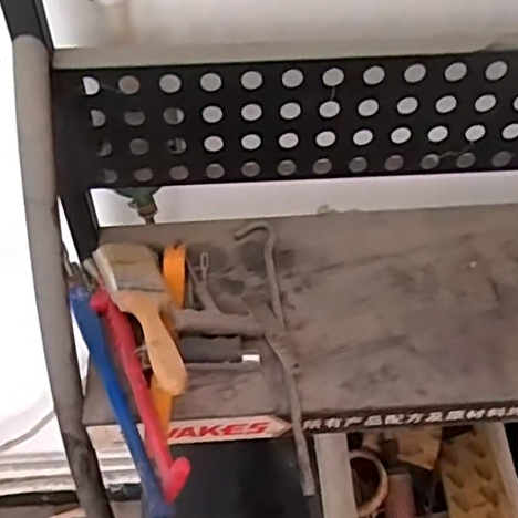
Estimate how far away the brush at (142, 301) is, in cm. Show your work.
Edges: (119, 243), (179, 395)
True span parallel to the image plane ≈ 13.7 cm
Span in the image = √((179 - 119)² + (395 - 243)²) = 163 px
Focal length ≈ 690 px
Distance from the camera = focal length × true span / span in the image = 690 × 13.7 / 163 = 58.0 cm
